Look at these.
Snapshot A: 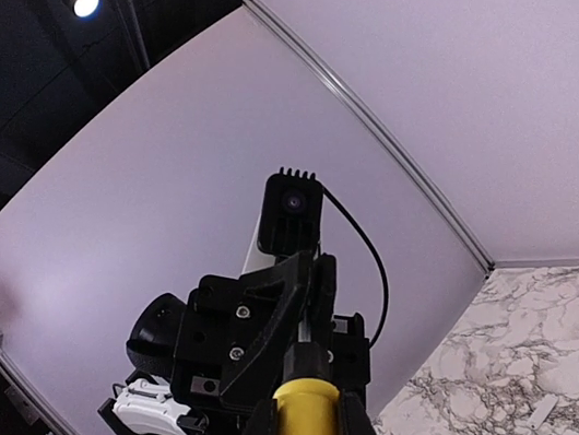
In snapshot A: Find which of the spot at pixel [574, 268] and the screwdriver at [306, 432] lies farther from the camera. the spot at pixel [574, 268]
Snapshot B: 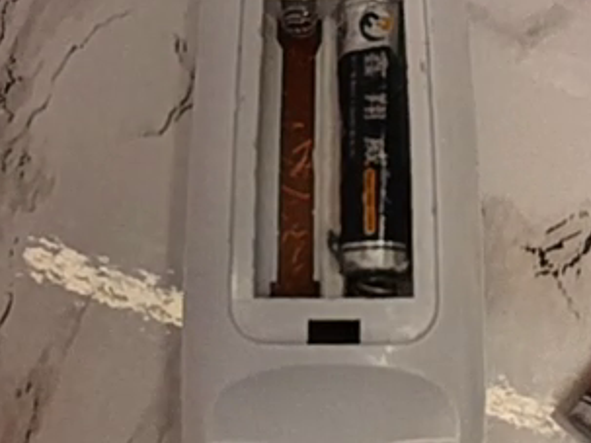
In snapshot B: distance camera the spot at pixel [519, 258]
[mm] 106mm
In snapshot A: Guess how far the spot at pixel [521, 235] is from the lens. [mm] 742mm
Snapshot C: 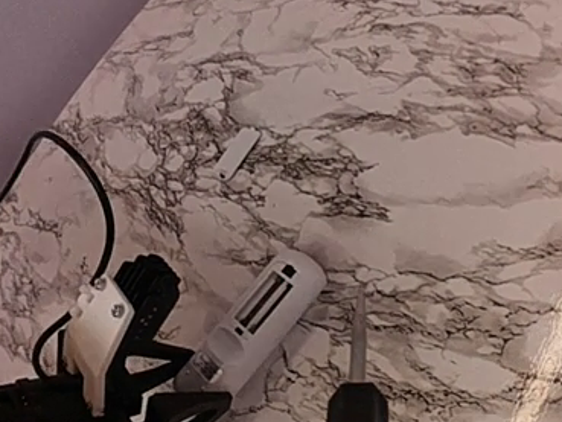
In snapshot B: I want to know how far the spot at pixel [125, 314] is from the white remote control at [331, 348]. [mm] 41mm
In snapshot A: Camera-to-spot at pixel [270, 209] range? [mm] 228mm
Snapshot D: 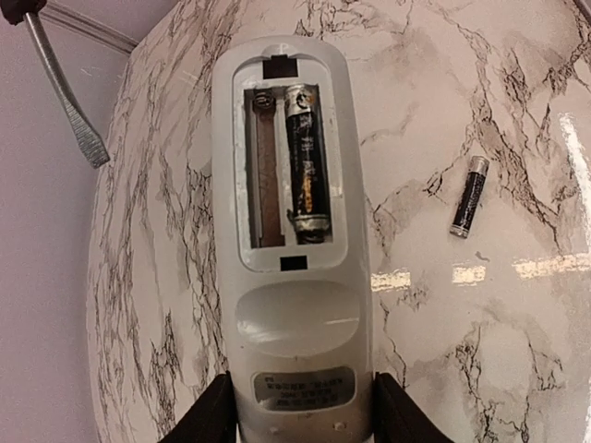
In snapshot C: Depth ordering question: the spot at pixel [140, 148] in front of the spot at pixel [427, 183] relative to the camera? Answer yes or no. no
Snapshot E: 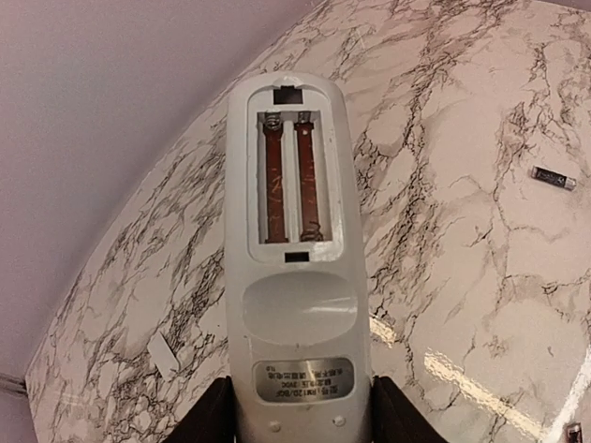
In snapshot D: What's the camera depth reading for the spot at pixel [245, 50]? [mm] 84mm
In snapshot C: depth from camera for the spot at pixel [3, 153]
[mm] 749mm
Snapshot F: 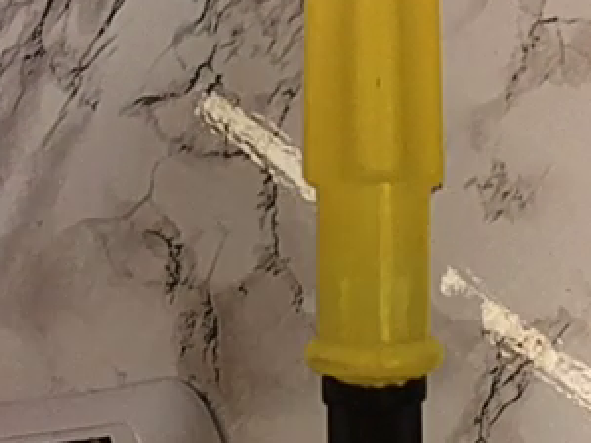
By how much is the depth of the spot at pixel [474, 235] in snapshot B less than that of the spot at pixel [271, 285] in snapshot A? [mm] 62mm
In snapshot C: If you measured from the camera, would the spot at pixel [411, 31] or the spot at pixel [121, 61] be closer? the spot at pixel [411, 31]
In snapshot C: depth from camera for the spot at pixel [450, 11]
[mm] 502mm
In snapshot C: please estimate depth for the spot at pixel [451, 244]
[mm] 384mm
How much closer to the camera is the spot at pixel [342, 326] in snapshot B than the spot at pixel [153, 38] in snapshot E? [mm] 369mm
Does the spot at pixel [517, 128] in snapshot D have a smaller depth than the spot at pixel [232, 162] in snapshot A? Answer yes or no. yes
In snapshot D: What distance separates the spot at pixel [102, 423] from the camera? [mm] 398mm
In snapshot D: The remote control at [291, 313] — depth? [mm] 79mm
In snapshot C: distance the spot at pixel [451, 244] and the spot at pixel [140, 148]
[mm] 380mm
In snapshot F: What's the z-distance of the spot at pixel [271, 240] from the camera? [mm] 186mm
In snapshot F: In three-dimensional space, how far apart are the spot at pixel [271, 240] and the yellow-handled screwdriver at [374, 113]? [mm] 105mm
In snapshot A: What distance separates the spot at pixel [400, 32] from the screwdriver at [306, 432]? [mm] 708mm
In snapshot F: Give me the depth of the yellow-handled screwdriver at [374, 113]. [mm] 84mm
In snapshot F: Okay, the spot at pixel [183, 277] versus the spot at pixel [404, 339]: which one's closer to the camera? the spot at pixel [404, 339]
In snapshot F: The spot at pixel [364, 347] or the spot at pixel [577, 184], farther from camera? the spot at pixel [577, 184]
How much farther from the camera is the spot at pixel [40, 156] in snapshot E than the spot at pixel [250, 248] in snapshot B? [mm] 312mm
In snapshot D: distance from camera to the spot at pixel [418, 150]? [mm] 166mm
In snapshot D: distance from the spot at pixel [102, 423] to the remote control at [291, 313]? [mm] 571mm
